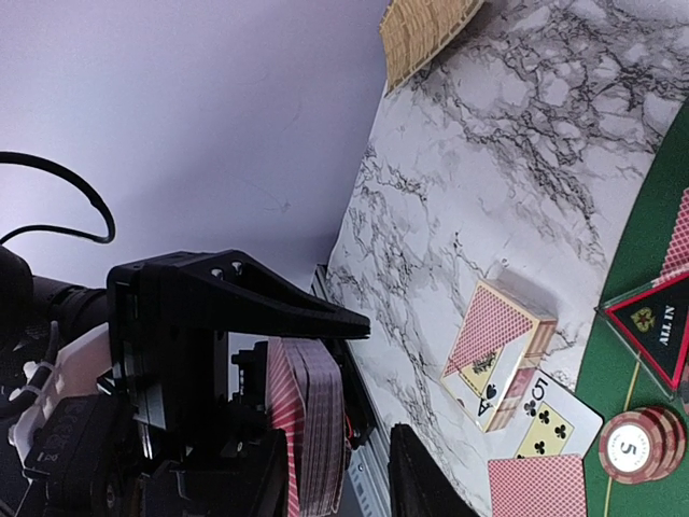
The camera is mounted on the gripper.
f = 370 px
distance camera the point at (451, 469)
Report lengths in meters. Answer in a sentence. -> The camera sees the point at (451, 469) at a depth of 0.271 metres.
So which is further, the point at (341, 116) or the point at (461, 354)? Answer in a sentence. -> Depth comparison of the point at (341, 116) and the point at (461, 354): the farther is the point at (341, 116).
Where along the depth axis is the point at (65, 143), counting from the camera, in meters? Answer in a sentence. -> The depth at the point at (65, 143) is 0.423 metres.
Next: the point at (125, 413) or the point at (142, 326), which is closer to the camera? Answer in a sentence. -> For the point at (125, 413) versus the point at (142, 326), closer to the camera is the point at (125, 413).
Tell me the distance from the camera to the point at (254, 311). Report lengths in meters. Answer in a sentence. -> The point at (254, 311) appears at a camera distance of 0.129 metres.
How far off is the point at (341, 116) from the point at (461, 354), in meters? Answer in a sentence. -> The vector from the point at (461, 354) to the point at (341, 116) has a length of 0.389 metres.
